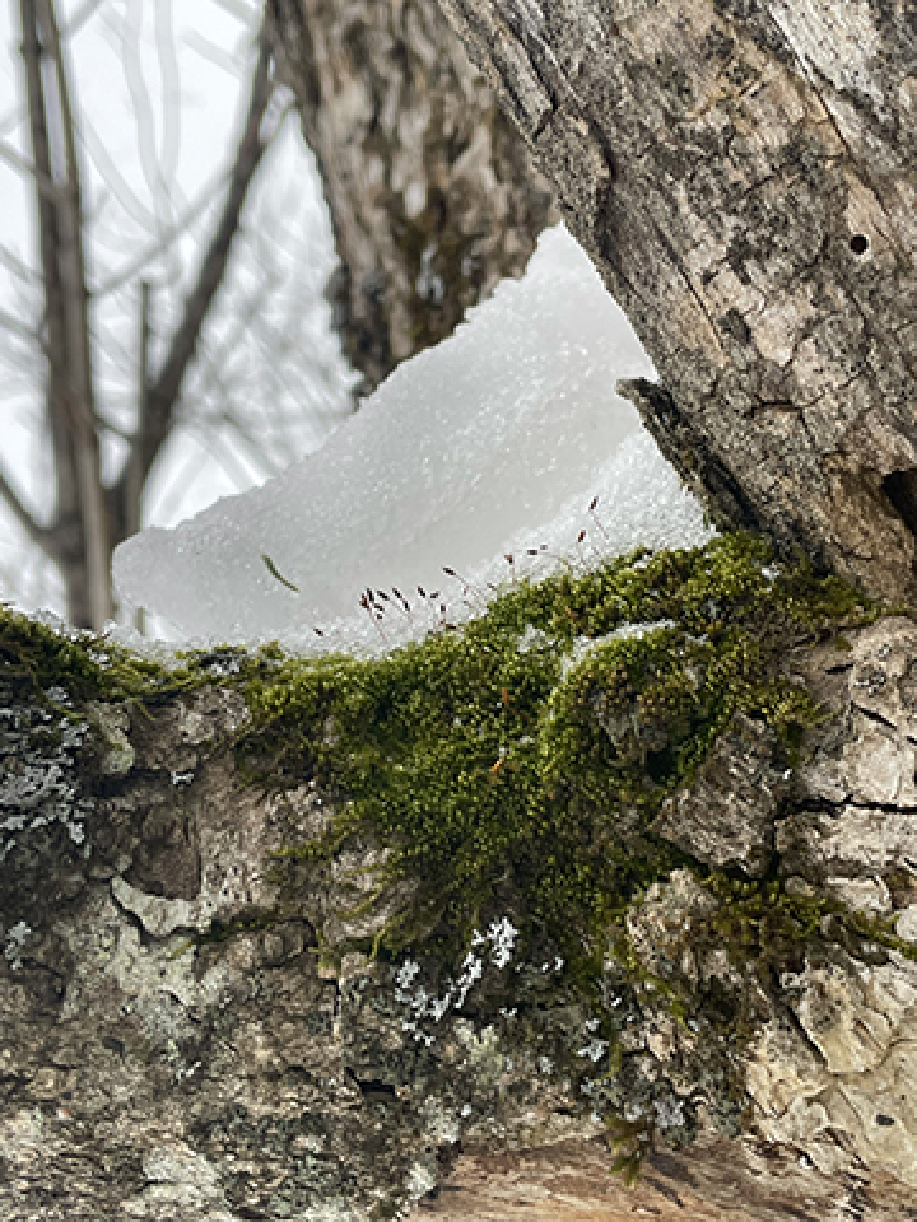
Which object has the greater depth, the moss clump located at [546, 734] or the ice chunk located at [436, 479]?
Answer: The ice chunk is farther.
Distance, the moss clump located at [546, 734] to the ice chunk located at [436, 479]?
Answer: approx 7.8 cm
